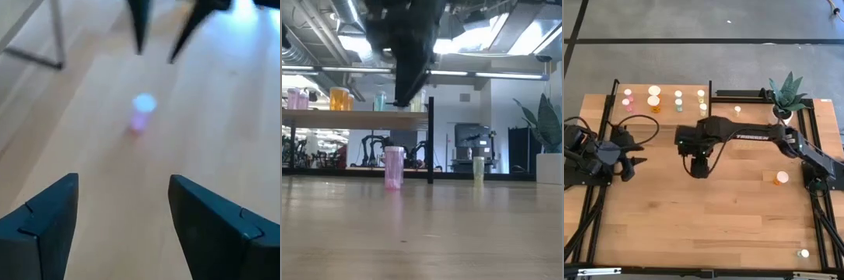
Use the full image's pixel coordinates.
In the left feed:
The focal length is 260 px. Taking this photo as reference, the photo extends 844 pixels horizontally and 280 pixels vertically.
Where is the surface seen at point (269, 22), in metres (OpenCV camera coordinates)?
(0.253, -0.233, 0.553)

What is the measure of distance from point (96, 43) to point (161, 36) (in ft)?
0.402

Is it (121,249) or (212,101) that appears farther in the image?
(212,101)

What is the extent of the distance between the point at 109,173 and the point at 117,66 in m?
0.191

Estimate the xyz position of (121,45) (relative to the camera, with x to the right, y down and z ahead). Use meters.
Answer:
(-0.035, -0.168, 0.459)

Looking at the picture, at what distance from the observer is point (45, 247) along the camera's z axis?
0.200 ft

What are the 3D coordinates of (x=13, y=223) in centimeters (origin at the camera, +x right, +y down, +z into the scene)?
(-3.2, 2.1, 6.0)

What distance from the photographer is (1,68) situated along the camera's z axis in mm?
393

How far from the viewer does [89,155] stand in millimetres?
353

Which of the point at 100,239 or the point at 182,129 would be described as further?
the point at 182,129

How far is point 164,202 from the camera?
1.120 ft

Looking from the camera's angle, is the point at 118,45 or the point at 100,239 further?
the point at 118,45

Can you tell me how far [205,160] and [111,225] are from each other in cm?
16.2

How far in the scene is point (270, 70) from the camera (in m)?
0.488

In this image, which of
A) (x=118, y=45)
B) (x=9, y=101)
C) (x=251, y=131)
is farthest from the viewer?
(x=118, y=45)

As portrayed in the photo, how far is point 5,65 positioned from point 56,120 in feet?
0.460

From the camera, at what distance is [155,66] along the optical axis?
448 millimetres

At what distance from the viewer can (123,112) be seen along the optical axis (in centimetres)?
39.5

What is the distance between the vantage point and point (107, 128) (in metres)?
0.377

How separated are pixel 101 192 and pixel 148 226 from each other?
0.238 ft

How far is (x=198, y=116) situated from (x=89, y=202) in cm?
21.4

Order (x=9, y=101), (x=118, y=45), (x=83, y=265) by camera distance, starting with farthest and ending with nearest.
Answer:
(x=118, y=45), (x=9, y=101), (x=83, y=265)

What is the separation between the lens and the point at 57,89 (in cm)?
39.4
